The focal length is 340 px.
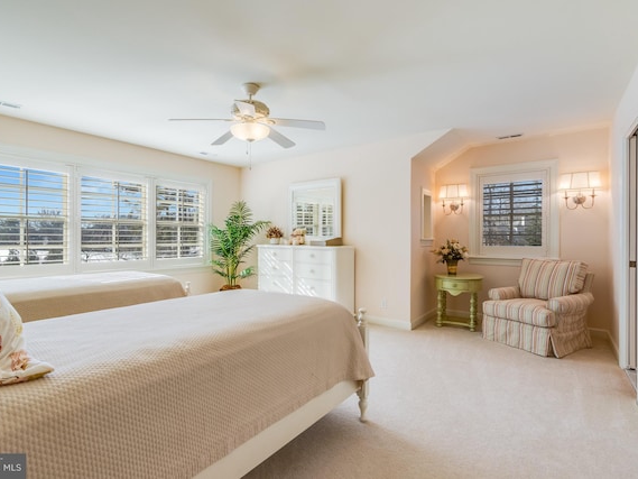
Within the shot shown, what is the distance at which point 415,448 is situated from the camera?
2.01 metres

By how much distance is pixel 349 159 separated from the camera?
16.4 ft

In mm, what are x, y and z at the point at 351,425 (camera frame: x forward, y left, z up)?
(2238, -212, -1228)

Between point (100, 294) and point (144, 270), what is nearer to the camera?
point (100, 294)

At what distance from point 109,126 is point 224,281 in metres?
3.09

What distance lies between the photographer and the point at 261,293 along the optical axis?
250 centimetres

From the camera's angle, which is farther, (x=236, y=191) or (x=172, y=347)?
(x=236, y=191)

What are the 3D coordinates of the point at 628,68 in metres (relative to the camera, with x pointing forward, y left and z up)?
(2.72, -2.41, 1.33)

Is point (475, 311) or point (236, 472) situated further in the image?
point (475, 311)

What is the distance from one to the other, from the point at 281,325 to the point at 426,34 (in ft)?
6.73

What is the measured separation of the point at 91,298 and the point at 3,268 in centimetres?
156

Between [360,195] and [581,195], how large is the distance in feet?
8.85

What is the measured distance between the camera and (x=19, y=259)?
371 centimetres

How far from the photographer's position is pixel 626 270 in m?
3.09

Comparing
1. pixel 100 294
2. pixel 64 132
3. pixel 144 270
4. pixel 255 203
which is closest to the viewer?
pixel 100 294

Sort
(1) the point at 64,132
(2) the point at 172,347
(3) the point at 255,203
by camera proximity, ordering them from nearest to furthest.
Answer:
(2) the point at 172,347, (1) the point at 64,132, (3) the point at 255,203

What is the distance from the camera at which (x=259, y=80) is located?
2825 mm

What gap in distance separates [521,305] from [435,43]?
9.33 feet

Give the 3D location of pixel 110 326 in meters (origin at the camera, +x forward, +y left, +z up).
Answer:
(1.61, 1.02, -0.43)

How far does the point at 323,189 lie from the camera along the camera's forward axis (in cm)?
520

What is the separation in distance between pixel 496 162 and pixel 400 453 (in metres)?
4.22

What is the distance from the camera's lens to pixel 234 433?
138 cm

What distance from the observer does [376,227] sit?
477cm
